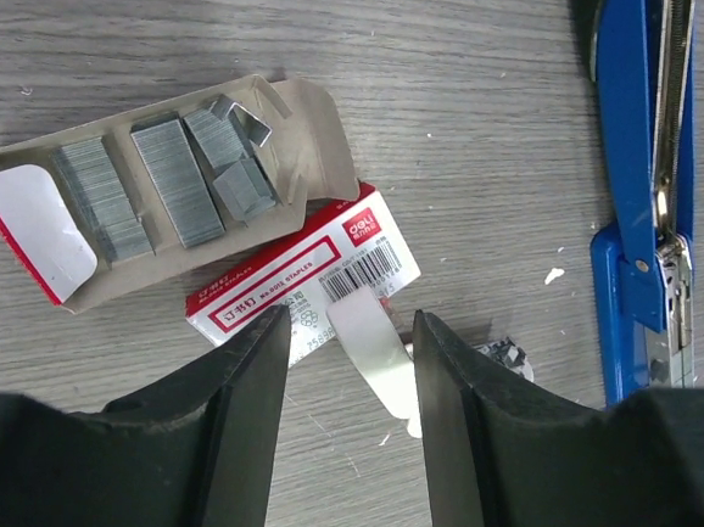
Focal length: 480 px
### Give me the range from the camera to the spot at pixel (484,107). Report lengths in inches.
6.4 inches

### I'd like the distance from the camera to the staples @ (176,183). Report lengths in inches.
5.1 inches

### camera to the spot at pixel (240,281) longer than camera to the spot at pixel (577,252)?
No

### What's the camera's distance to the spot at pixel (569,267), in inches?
8.5 inches

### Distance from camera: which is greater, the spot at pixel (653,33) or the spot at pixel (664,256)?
The spot at pixel (664,256)

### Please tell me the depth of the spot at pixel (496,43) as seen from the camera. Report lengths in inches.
6.1 inches

